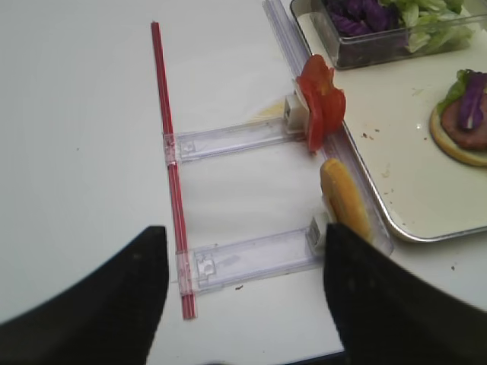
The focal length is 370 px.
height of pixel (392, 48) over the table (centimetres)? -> 2.3cm
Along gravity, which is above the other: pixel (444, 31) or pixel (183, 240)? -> pixel (444, 31)
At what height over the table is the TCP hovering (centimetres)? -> 21.0cm
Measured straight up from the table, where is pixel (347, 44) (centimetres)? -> 4.0cm
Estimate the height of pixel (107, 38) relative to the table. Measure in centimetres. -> 0.0cm
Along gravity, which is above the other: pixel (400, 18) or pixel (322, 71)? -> pixel (322, 71)
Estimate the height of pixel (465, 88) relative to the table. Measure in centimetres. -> 3.7cm
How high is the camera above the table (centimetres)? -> 32.6cm
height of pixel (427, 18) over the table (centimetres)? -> 3.1cm
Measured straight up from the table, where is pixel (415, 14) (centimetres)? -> 3.0cm
